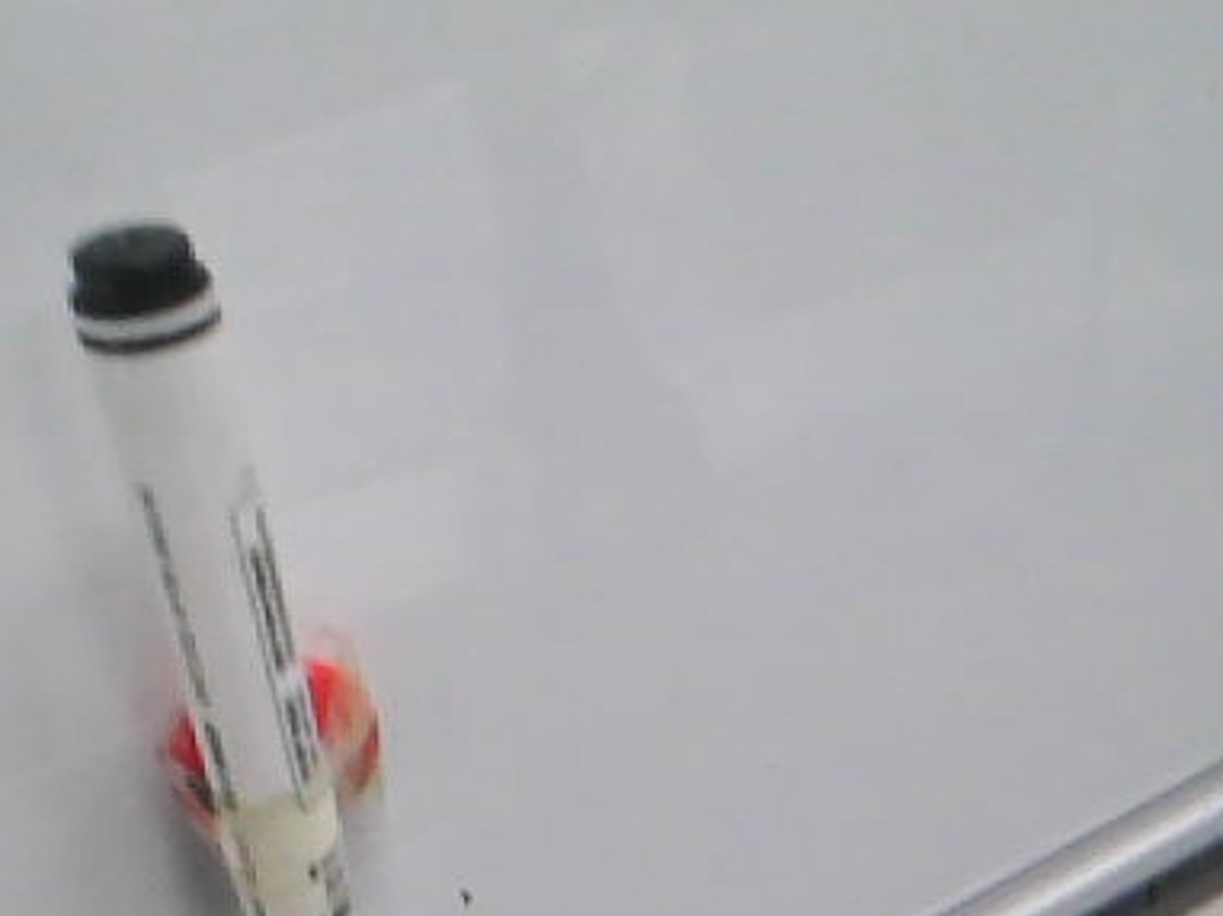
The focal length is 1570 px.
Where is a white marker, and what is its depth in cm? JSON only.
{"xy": [145, 309], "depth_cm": 16.6}
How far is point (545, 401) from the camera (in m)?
0.222
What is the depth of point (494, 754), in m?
0.248
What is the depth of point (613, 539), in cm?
23.8
